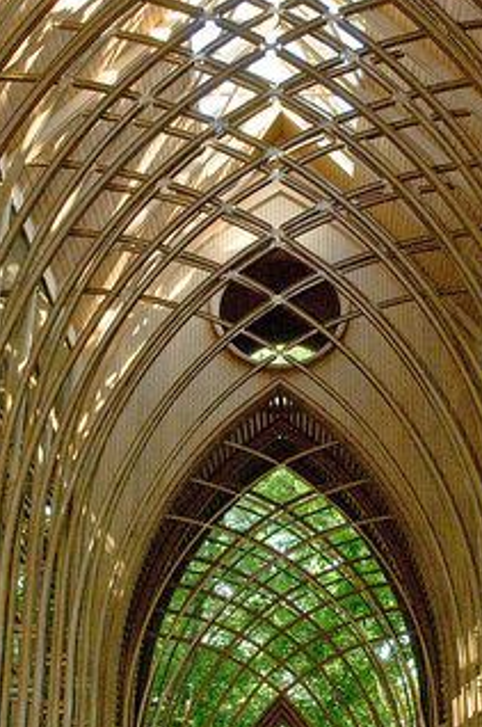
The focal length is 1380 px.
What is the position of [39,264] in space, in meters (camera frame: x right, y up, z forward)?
(-2.85, 1.41, 19.78)

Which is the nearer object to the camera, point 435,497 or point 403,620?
point 435,497

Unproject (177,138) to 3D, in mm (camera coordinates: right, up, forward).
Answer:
(-1122, 3965, 24518)

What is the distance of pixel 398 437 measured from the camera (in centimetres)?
2899

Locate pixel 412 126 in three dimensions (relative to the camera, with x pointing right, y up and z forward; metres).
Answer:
(2.78, 3.83, 22.35)

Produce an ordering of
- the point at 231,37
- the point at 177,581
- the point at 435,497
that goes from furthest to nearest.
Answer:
the point at 177,581
the point at 435,497
the point at 231,37

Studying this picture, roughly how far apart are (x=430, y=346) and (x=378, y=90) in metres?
6.16

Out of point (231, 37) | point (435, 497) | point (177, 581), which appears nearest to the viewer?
point (231, 37)

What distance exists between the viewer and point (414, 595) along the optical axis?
31.7 m

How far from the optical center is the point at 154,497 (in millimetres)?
29308

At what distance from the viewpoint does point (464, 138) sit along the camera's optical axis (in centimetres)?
1964

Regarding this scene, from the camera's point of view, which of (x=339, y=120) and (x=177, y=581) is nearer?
(x=339, y=120)

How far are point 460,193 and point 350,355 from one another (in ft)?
23.1

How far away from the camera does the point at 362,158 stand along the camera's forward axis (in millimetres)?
22444

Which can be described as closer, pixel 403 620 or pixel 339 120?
pixel 339 120

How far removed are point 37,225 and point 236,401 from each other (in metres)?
8.45

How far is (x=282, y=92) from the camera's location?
22705 mm

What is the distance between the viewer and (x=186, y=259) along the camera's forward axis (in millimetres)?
26831

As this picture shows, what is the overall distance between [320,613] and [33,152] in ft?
61.1

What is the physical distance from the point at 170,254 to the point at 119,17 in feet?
22.5

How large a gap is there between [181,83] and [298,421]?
10.2 m

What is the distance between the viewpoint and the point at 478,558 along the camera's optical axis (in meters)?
25.4

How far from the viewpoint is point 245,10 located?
23293mm
